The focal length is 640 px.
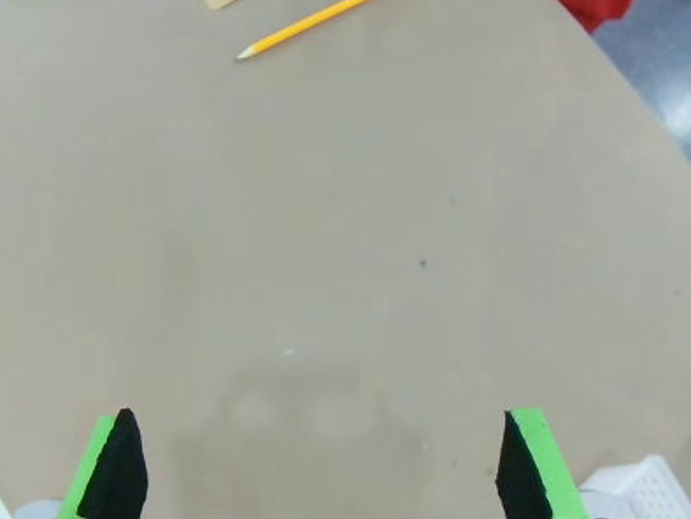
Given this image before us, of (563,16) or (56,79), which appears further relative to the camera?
(563,16)

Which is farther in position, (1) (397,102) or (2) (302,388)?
(1) (397,102)

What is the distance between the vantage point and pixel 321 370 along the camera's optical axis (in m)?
0.42

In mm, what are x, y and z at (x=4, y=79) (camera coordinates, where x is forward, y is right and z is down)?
(447, -275, -144)

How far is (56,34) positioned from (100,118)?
94mm

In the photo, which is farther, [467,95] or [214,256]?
[467,95]

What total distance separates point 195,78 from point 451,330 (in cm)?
26.7

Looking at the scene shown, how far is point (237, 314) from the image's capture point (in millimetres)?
425

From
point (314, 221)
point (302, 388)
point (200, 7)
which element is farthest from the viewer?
point (200, 7)

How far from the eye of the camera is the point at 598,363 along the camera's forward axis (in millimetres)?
443

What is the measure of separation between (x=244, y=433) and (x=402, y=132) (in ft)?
0.81

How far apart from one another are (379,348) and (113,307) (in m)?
0.18

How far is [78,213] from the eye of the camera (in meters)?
0.43

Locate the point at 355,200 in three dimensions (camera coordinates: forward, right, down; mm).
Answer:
(452, 7, -42)

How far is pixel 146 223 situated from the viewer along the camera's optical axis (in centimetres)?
43.3

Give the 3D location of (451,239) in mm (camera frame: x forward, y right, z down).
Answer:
(453, 76, -14)

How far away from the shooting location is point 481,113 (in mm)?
480

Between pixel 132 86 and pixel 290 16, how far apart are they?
0.450ft

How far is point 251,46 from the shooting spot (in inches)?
18.62

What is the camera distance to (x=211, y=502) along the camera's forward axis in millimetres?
394

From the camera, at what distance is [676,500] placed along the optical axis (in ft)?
1.16

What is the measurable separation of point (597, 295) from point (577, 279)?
0.02 meters

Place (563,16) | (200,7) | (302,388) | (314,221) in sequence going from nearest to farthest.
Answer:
(302,388), (314,221), (200,7), (563,16)
